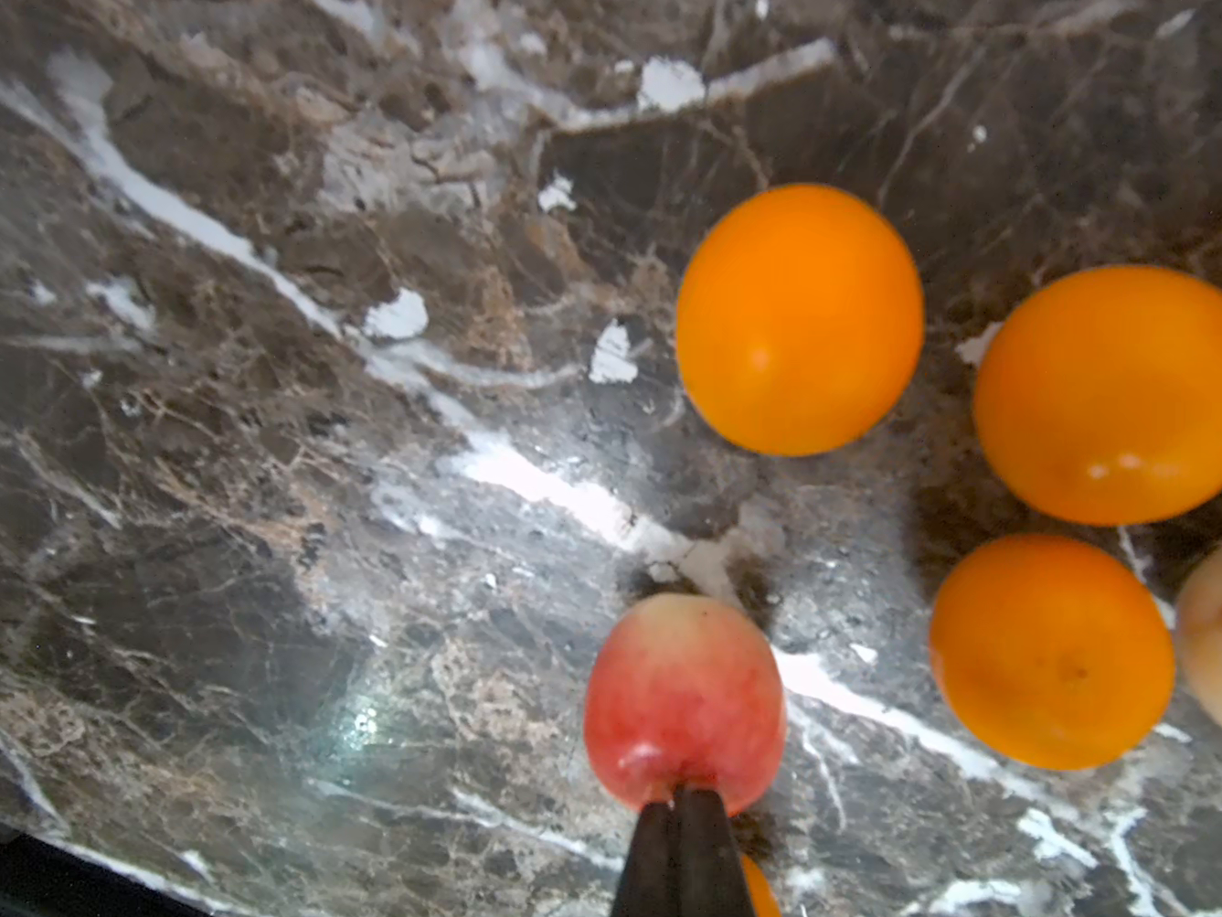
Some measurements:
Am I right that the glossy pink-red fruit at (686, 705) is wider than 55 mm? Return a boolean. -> false
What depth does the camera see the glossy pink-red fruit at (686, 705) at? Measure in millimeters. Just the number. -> 94
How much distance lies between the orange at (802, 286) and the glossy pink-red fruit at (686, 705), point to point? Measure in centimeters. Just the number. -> 5.9
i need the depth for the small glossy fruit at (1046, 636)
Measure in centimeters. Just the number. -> 8.5
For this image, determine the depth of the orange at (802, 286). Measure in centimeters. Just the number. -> 7.1
